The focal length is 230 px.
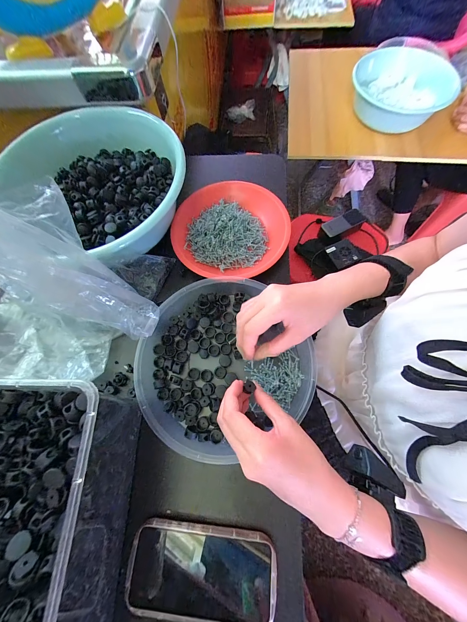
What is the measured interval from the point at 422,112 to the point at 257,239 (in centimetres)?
83.4

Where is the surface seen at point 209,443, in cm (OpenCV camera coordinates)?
(-3.0, 16.4, 27.9)

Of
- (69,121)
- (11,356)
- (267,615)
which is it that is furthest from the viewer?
(69,121)

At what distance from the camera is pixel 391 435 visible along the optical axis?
0.260 meters

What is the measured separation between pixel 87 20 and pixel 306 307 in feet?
2.238

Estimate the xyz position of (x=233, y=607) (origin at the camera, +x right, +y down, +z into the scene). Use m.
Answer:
(0.000, 0.315, 0.240)

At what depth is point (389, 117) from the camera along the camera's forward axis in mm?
750

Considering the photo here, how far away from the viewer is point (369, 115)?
0.761 meters

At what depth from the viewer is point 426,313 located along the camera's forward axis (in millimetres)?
210

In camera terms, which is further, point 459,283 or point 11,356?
point 11,356

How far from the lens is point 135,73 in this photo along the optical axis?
1.180 ft

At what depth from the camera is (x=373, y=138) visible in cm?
101.7

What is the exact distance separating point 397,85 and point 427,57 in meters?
0.118

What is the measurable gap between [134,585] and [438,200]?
1.777 metres

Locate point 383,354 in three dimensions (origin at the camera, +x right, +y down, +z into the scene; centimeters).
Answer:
(17.4, 5.1, 26.2)

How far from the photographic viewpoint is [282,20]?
3.891ft

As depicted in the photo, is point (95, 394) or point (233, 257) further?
point (233, 257)

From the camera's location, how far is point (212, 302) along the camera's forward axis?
1.133 feet

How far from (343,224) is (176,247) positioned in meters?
0.543

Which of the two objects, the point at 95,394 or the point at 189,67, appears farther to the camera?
the point at 189,67

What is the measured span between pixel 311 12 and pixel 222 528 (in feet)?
6.629

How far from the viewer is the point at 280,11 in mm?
1166

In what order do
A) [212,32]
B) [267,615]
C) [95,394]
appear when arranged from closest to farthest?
[95,394], [267,615], [212,32]
